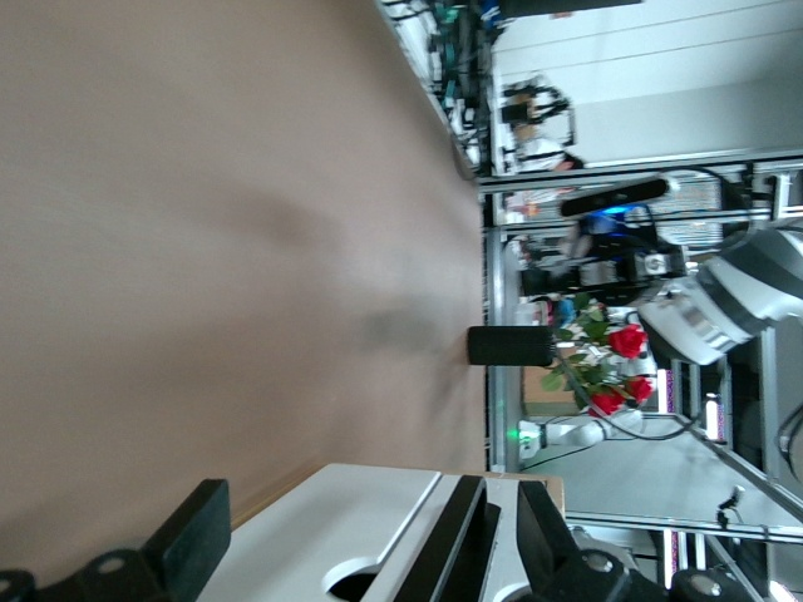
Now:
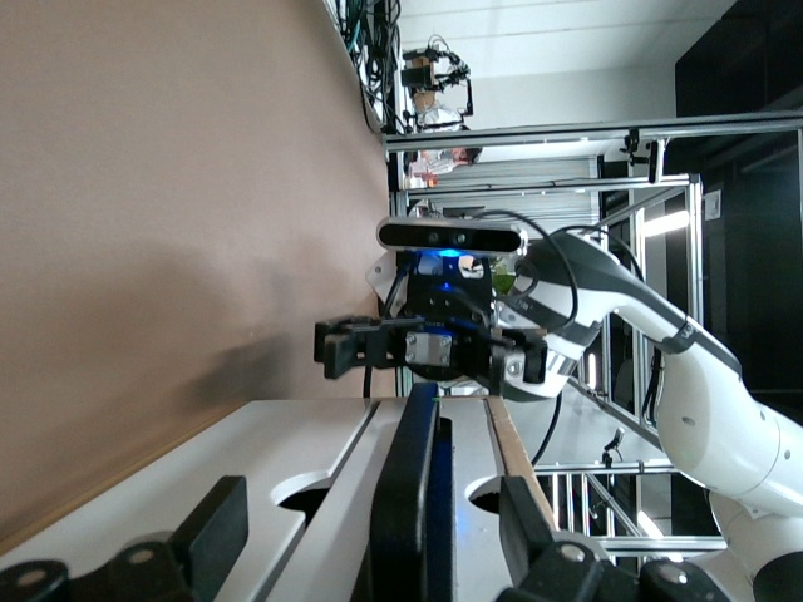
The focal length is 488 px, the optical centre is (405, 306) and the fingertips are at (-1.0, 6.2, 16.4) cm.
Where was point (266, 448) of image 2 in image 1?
[329, 523]
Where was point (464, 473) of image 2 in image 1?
[499, 575]
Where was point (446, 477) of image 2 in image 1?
[480, 578]
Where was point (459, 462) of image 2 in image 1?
[497, 561]
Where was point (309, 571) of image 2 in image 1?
out of view
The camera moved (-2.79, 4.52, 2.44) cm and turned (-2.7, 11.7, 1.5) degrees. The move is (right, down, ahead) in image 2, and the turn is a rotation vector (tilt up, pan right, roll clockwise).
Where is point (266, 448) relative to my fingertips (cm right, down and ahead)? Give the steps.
In image 1: (329, 523)
Lens distortion: small
With the camera's turn undone = (329, 523) rotated by (2.7, -11.7, -1.5) degrees = (231, 510)
Parallax in y = 510 - 448 = 62 px
Pixels from centre = 510 - 306 = 204 px
Depth = (focal length * move down - pixels from centre * move ahead) / parallax = (488 * 4.52 - 204 * 2.44) / 62 = (2205.76 - 497.76) / 62 = 1708 / 62 = 27.5 cm
Right of the camera = (x - centre x) * depth / focal length = (266 - 405) * 27.5 / 488 = -7.8 cm
Down from the camera = (y - centre y) * depth / focal length = (448 - 306) * 27.5 / 488 = 8.0 cm
From the fingertips = (right, down, depth) - fingertips = (-7.8, 8.0, 27.5) - (-1.0, 6.2, 16.4) = (-6.8, 1.8, 11.1) cm
Is that point where the fingertips would close? no
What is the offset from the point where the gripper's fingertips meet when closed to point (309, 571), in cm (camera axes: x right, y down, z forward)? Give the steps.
In image 1: out of view, so can't triangulate
Depth by eye ~ 15.6 cm
Right of the camera = (x - centre x) * depth / focal length = (309 - 405) * 15.6 / 488 = -3.1 cm
Down from the camera = (y - centre y) * depth / focal length = (571 - 306) * 15.6 / 488 = 8.5 cm
From the fingertips = (right, down, depth) - fingertips = (-3.1, 8.5, 15.6) - (-1.0, 6.2, 16.4) = (-2.1, 2.3, -0.8) cm
Is that point where the fingertips would close? no
